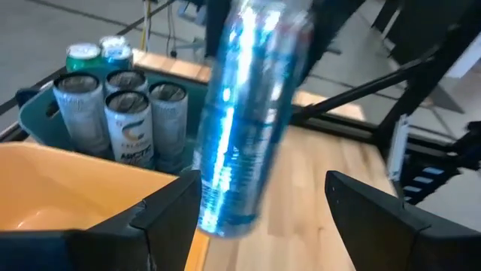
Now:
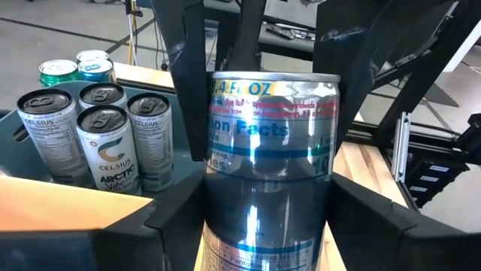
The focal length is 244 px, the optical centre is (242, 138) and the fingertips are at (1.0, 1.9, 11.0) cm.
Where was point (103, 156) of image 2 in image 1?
[126, 135]
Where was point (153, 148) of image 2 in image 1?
[169, 132]
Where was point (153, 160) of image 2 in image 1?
[168, 143]
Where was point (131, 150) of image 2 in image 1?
[150, 131]
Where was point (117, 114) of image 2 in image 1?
[141, 98]
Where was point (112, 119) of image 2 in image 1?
[136, 102]
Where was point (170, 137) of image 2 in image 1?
[184, 123]
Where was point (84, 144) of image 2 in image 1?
[110, 123]
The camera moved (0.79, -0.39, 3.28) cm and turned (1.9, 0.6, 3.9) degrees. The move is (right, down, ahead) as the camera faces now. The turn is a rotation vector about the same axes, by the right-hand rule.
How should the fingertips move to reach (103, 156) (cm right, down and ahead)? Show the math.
In image 1: (126, 135)
Lens distortion: small
Corrected for the turn = (126, 135) rotated by (-1.9, -0.6, -3.9) degrees = (123, 151)
Parallax in x = 123 - 103 = 20 px
Pixels from centre = 123 - 242 = -119 px
Depth = (focal length · move right - pixels from centre · move ahead) / parallax = (244 · 0.79 - (-119) · 3.28) / 20 = (192.76 - (-390.32)) / 20 = 583.08 / 20 = 29.2 cm
Right of the camera ≈ -16.9 cm
Down from the camera ≈ 2.2 cm
Offset = (right, down, depth) - fingertips = (-16.9, 2.2, 29.2) - (1.0, 1.9, 11.0) = (-17.9, 0.3, 18.2) cm
If I closed now, would that point be between the fingertips? no
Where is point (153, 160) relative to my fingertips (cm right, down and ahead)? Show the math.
In image 1: (168, 143)
Lens distortion: small
Corrected for the turn = (168, 143) rotated by (-1.9, -0.6, -3.9) degrees = (166, 156)
Parallax in x = 166 - 153 = 13 px
Pixels from centre = 166 - 242 = -76 px
Depth = (focal length · move right - pixels from centre · move ahead) / parallax = (244 · 0.79 - (-76) · 3.28) / 13 = (192.76 - (-249.28)) / 13 = 442.04 / 13 = 34.0 cm
Right of the camera = (x - centre x) · depth / focal length = (153 - 242) · 34.0 / 244 = -12.4 cm
Down from the camera = (y - centre y) · depth / focal length = (160 - 138) · 34.0 / 244 = 3.1 cm
Offset = (right, down, depth) - fingertips = (-12.4, 3.1, 34.0) - (1.0, 1.9, 11.0) = (-13.4, 1.2, 23.0) cm
If I closed now, would that point be between the fingertips? no
